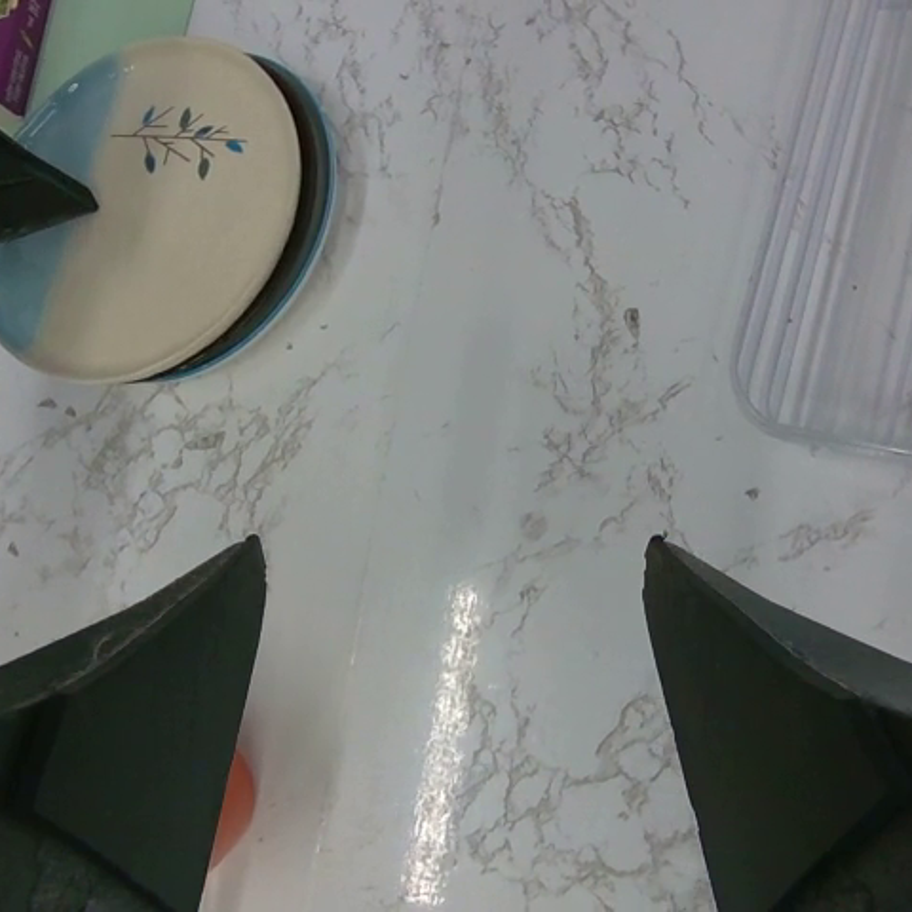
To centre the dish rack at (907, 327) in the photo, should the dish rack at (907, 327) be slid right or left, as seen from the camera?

Left

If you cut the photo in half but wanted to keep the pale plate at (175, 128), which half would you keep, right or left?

Left

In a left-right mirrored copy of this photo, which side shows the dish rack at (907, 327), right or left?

Left

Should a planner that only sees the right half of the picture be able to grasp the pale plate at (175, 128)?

No

